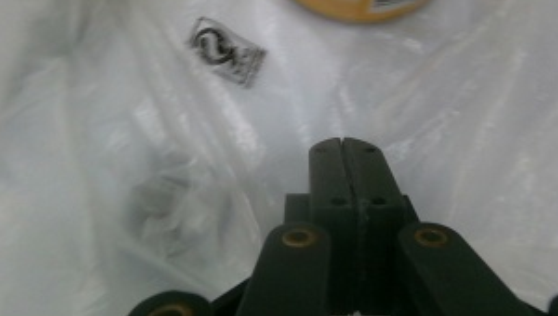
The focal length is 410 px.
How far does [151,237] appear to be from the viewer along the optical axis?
15.4 centimetres

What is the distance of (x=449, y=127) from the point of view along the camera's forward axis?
15.4 cm

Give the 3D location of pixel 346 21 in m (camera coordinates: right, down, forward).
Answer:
(0.026, -0.053, 0.152)

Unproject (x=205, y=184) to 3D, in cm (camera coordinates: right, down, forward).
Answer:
(-2.8, 1.0, 15.6)

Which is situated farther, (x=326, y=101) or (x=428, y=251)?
(x=326, y=101)

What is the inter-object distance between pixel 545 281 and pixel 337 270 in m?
0.105

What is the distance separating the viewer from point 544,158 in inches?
6.04

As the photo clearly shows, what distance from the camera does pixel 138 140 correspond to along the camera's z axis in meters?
0.160

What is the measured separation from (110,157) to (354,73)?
101 mm

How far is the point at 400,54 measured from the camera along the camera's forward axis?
0.160 meters

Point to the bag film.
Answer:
[514, 110]

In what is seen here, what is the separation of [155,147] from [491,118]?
132mm

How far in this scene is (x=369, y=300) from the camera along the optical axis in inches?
3.09

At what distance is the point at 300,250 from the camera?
2.71 inches

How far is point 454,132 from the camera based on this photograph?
153 mm

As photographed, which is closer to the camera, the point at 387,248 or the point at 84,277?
the point at 387,248
